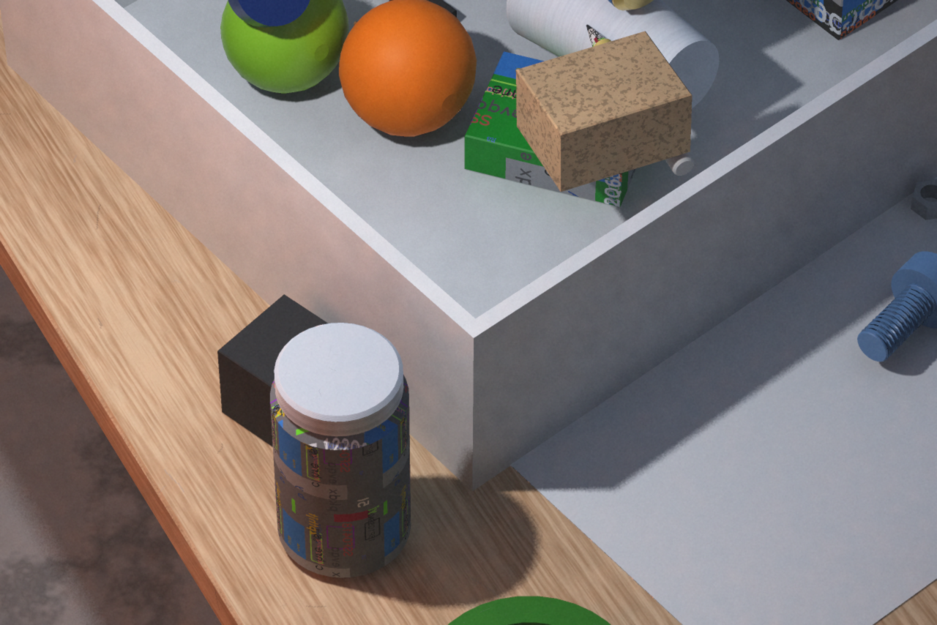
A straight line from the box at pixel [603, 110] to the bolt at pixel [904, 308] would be 0.19 m long.
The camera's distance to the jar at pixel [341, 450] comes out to 1.74 m.
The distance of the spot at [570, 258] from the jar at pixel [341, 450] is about 0.16 m.
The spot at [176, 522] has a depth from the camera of 1.85 m.
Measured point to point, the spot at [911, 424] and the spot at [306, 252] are 0.32 m apart.
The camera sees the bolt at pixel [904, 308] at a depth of 1.90 m.
